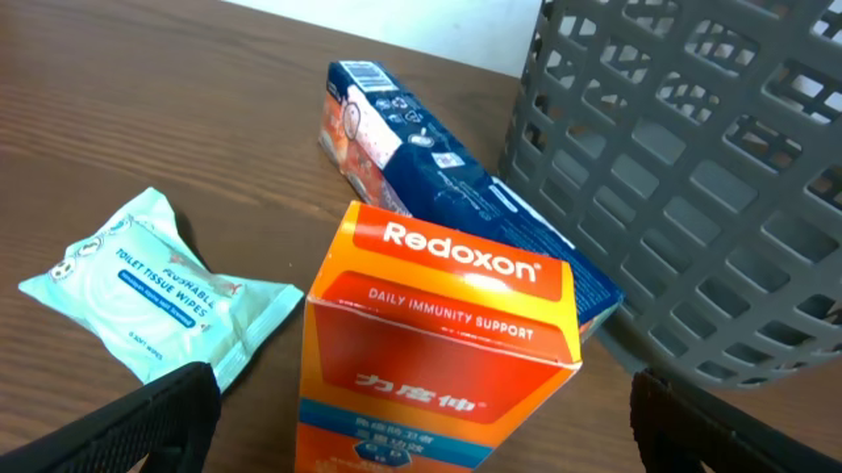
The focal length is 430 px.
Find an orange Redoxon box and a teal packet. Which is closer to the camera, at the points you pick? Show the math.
Orange Redoxon box: at (442, 326), depth ≈ 10.2 cm
Teal packet: at (171, 314), depth ≈ 19.8 cm
Comparison: 10.2 < 19.8
Closer: orange Redoxon box
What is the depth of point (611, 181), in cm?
24.1
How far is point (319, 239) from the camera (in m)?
0.30
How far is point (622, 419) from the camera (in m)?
0.26
